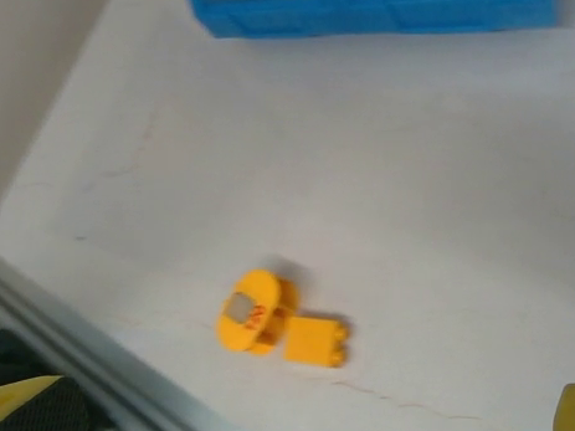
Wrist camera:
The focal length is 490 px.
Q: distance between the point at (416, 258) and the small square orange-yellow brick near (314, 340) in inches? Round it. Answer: 4
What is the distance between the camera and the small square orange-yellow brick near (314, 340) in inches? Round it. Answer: 13
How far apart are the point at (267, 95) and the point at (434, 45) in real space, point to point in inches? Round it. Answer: 6
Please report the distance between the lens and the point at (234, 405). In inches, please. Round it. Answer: 14
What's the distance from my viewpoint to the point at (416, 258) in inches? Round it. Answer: 13
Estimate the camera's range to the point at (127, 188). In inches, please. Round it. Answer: 20
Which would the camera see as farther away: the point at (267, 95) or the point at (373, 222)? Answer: point at (267, 95)
